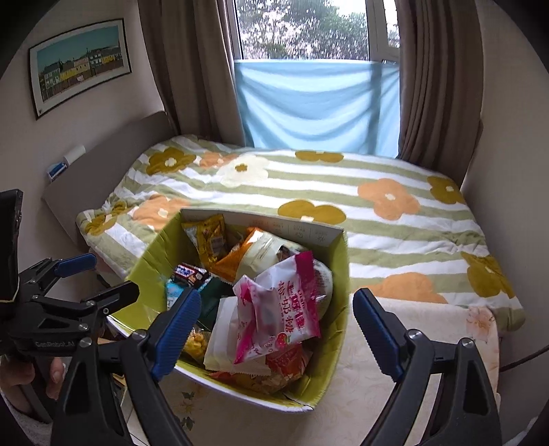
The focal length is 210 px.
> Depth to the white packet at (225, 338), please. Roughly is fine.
8 in from the camera.
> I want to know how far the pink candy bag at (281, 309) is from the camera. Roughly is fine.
It's about 7 in away.
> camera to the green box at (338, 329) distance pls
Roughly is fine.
It's roughly 8 in from the lens.
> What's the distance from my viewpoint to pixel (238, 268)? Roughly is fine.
It's roughly 11 in from the lens.
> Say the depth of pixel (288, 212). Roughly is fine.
The camera is 31 in from pixel (288, 212).
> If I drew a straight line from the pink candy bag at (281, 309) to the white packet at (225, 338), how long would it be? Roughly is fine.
About 3 in, straight-line.
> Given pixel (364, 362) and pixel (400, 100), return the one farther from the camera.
I'd go with pixel (400, 100).
